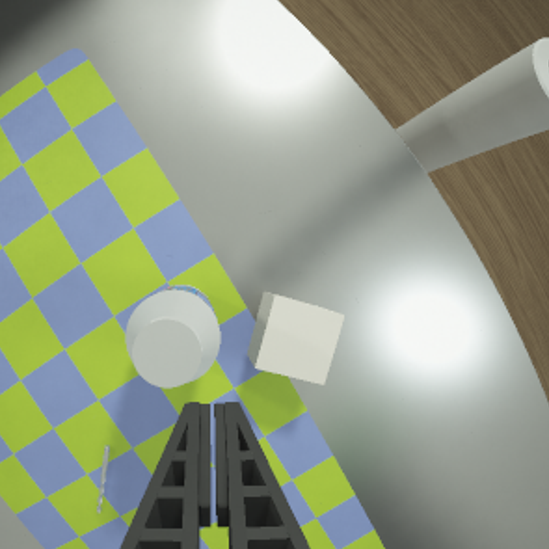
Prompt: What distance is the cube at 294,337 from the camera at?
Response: I'd say 0.277 m.

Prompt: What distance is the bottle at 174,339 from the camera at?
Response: I'd say 0.178 m.

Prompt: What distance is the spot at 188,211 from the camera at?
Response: I'd say 0.314 m.

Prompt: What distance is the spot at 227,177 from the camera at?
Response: I'd say 0.318 m.

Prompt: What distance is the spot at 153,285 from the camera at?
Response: I'd say 0.309 m.

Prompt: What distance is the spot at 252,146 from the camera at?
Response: I'd say 0.321 m.

